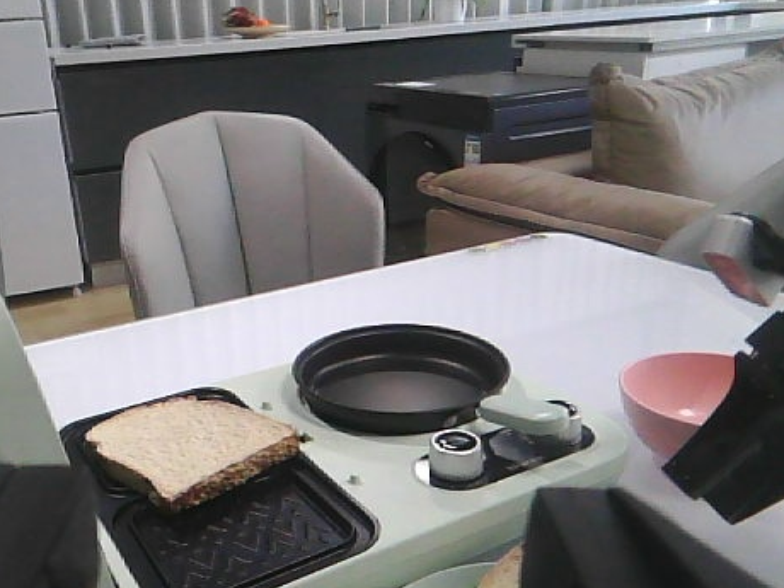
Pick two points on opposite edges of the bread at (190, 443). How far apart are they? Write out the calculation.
Real size ≈ 10.5 cm
Edge pixels: (118, 479), (253, 412)
Apparent size = sqrt((253 - 118)^2 + (479 - 412)^2) = 151 px
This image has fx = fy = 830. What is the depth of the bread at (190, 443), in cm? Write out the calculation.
Depth = focal length * real size / apparent size = 830 * 10.5 / 151 = 57.7 cm
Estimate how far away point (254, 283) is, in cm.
153.6
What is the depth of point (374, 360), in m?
0.701
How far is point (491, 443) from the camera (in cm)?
55.1
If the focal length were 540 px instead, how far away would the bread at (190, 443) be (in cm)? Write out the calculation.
Depth = focal length * real size / apparent size = 540 * 10.5 / 151 = 37.5 cm
